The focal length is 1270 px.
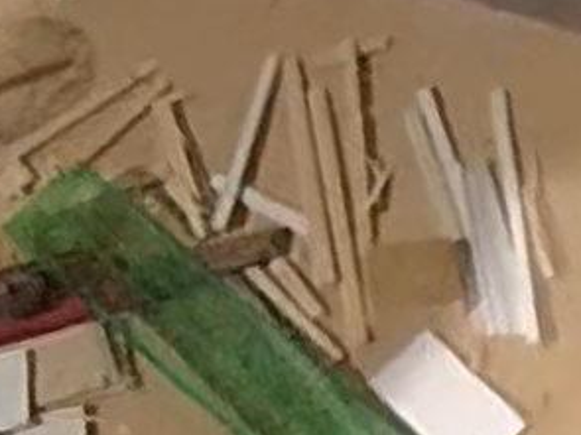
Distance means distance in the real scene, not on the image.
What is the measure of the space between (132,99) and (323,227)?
0.104m

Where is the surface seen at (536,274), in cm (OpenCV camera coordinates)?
(9.9, 2.3, 50.4)

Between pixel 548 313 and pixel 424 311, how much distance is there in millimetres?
49

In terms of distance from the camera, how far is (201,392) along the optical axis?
50.1 cm

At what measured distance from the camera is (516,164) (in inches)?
20.71

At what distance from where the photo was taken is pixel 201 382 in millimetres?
503

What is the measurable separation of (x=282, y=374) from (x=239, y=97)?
0.417 feet

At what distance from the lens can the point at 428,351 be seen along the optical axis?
49.7 cm

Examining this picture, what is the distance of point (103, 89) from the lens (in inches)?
22.16

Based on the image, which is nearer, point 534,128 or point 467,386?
point 467,386

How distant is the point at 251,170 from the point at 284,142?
1.9 cm

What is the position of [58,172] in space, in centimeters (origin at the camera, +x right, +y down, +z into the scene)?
(-9.9, -1.9, 55.1)

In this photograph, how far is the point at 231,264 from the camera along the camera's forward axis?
20.66 inches

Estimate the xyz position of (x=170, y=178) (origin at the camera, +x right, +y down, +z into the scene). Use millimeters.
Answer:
(-51, -17, 547)

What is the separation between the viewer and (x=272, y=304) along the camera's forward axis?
1.694 ft

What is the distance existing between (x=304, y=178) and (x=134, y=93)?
3.38 inches

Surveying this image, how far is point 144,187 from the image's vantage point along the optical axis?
54.4 centimetres

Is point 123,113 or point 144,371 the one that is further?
point 123,113

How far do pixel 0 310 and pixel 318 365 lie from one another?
0.129 metres

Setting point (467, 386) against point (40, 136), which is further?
point (40, 136)

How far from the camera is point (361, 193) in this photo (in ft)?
1.755
